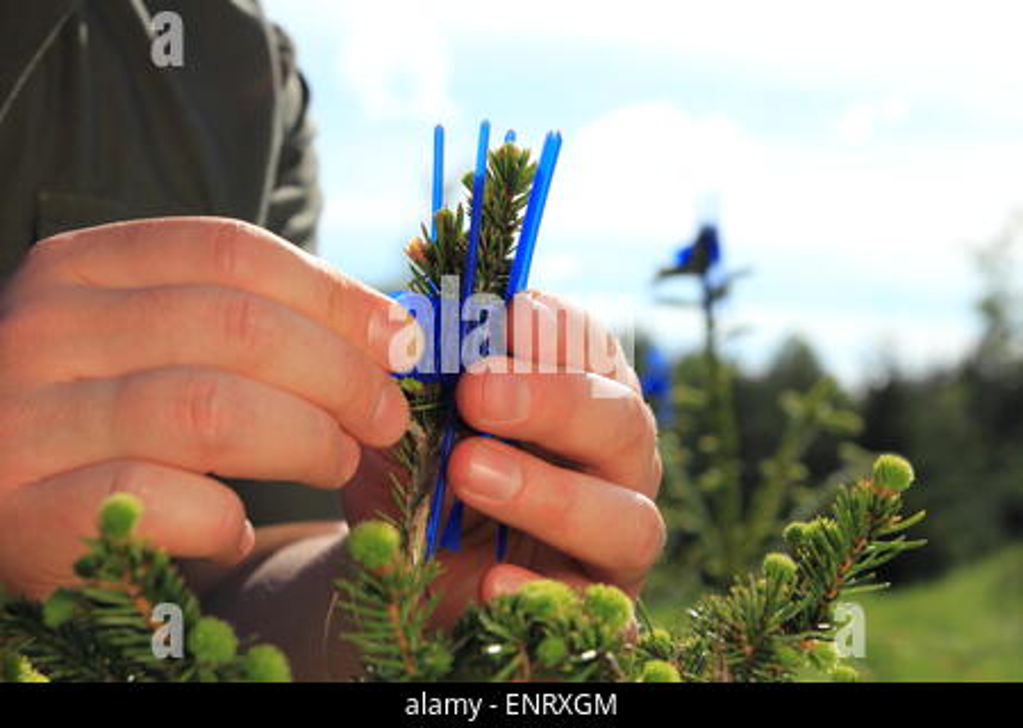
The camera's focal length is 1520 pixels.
<question>Checking: how far is the blue tree protection clip located at (467, 290) from my camera right now? (Unit: centimetres) Return JSON.</question>
<answer>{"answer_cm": 31.4}</answer>
<question>So how far is the blue tree protection clip located at (467, 290) from point (126, 401)? (Unit: centimetres) Return JSON.</question>
<answer>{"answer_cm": 7.3}</answer>
<question>So how far away from us is point (314, 376) in this picture? (Unit: centimetres) Return JSON.</question>
<answer>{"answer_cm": 31.2}</answer>
<question>Please tell me the depth of point (458, 224) as seen from the camera. (Unit: centimetres) Return JSON.</question>
<answer>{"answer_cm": 31.3}</answer>
